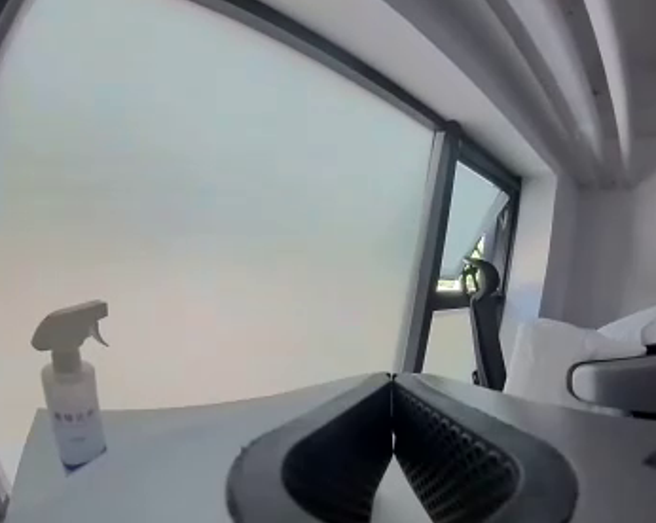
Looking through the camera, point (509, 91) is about 92.3 cm away.
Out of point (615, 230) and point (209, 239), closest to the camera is point (209, 239).
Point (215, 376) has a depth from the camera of 86.1 cm.
